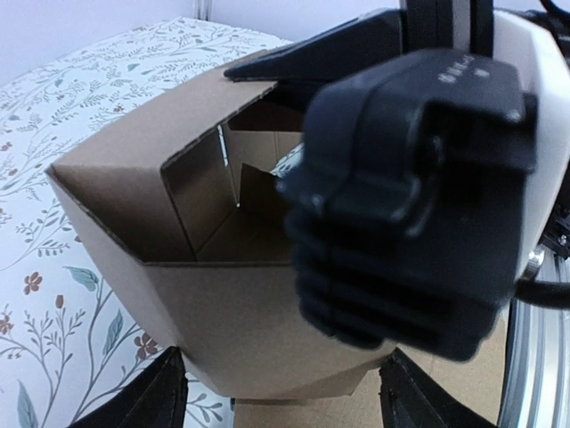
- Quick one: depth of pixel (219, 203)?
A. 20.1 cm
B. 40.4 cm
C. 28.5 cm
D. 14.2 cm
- A
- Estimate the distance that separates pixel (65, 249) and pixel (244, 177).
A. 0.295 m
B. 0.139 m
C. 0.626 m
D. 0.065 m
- B
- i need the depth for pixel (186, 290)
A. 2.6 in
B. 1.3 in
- A
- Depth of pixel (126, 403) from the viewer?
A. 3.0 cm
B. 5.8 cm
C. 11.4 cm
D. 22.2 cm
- B
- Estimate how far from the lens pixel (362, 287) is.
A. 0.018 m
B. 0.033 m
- B
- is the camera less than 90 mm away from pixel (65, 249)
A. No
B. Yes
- A
